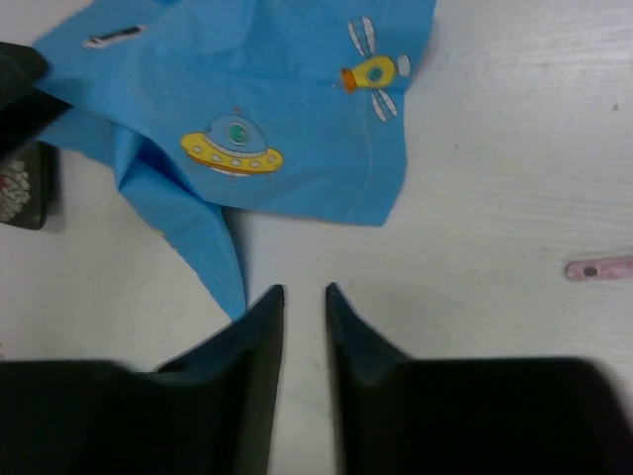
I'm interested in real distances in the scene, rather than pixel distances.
**What's the straight distance from the spot at (111, 69) over to the spot at (301, 166)?**
122 mm.

**Is the spot at (301, 166) more in the foreground than the spot at (111, 69)?**
No.

**please estimate depth for the spot at (388, 159)**
276 mm.

**What depth would a depth sensor at the camera report for the spot at (464, 274)?**
271 mm.

